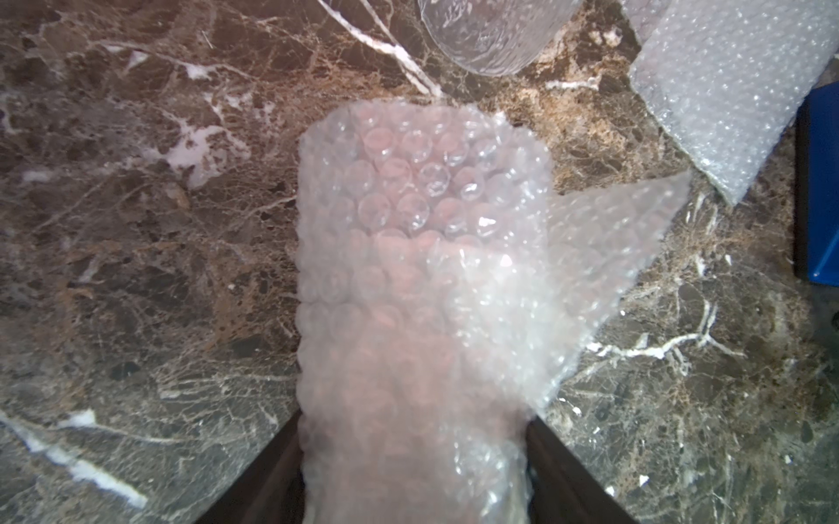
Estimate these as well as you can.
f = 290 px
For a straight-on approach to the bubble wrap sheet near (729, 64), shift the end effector 23.2 cm to the right and 10.7 cm up.
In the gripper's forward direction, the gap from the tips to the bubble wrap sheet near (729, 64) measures 18.7 cm.
